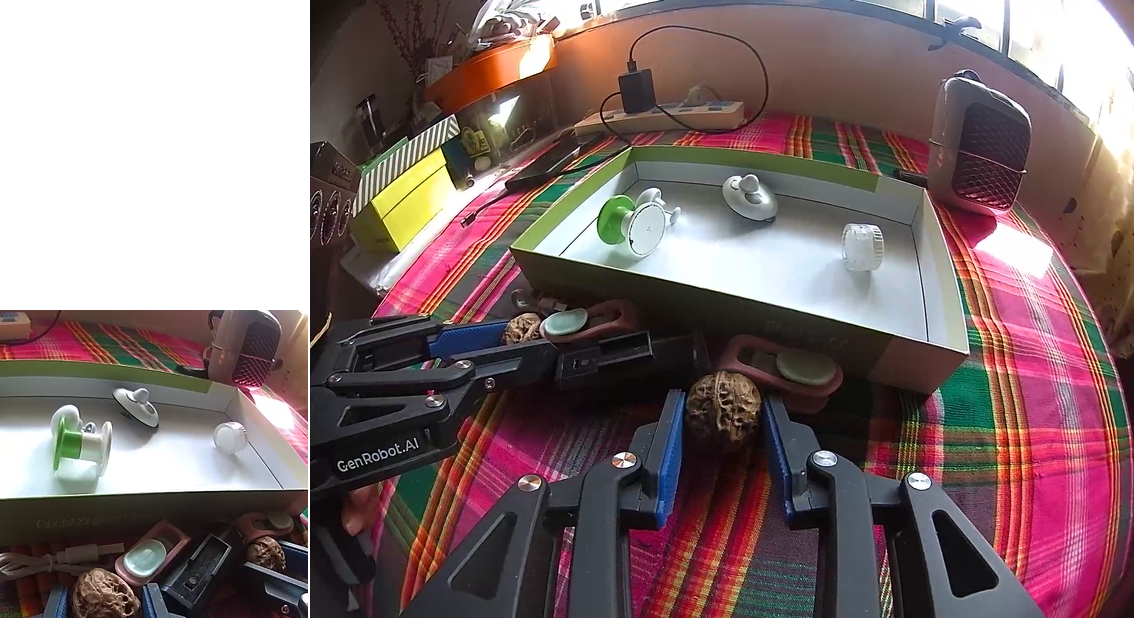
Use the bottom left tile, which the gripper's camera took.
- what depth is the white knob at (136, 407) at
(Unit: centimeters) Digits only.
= 22.3
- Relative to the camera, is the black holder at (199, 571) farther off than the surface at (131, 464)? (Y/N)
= N.
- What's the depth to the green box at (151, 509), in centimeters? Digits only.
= 14.1
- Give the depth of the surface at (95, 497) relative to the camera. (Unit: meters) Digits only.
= 0.120
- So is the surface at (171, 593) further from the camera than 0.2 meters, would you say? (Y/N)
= N.
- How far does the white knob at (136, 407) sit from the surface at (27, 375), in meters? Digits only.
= 0.091
